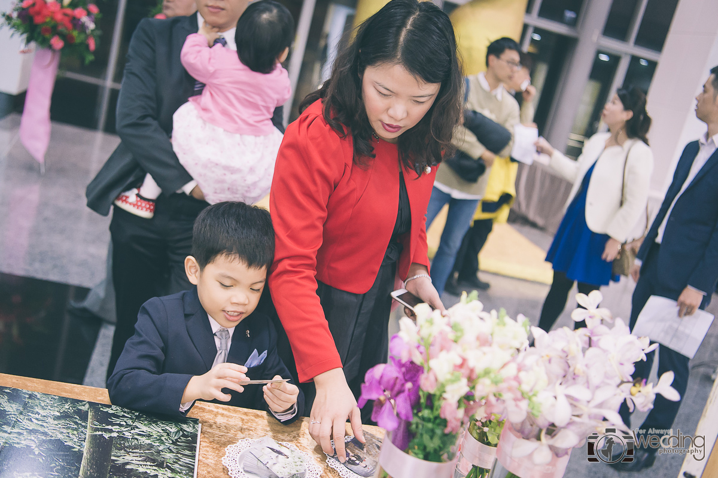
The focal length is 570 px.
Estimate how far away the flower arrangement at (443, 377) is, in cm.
79.5
